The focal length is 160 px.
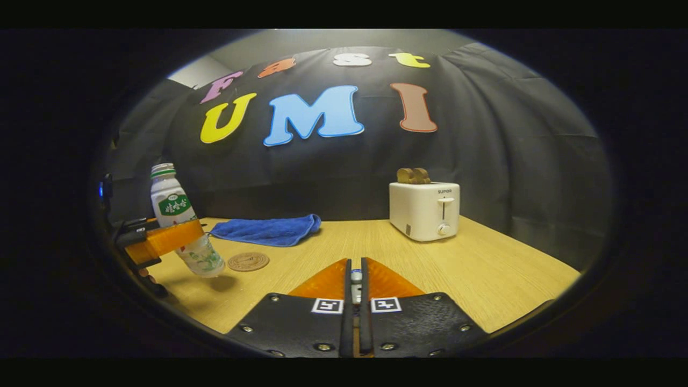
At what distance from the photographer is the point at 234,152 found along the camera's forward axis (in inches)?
22.13

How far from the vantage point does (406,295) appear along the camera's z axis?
0.251 feet

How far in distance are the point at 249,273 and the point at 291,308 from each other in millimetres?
252

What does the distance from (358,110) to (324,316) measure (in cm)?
63.0

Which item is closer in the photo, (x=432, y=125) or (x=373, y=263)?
(x=373, y=263)

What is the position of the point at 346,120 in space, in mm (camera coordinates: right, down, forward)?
(7, -348, 501)

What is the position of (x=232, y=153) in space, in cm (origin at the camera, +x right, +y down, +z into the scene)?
(-51.1, -27.4, 56.2)

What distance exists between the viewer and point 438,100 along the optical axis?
436 mm

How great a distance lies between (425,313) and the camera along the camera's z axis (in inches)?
1.98

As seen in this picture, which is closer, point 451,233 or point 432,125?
point 451,233

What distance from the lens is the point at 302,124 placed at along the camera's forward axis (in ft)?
1.687

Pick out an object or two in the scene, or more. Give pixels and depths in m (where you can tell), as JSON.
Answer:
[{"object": "table", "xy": [484, 279]}, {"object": "coaster", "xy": [247, 262]}, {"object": "teapot lid", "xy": [355, 276], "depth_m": 0.109}]

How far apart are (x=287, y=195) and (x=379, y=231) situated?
0.363 m

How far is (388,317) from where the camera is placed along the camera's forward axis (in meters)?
0.053

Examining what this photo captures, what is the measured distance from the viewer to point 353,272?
116 mm

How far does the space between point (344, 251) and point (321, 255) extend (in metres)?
0.052

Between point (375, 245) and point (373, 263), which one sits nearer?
point (373, 263)

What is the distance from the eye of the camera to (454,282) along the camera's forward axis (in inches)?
7.25
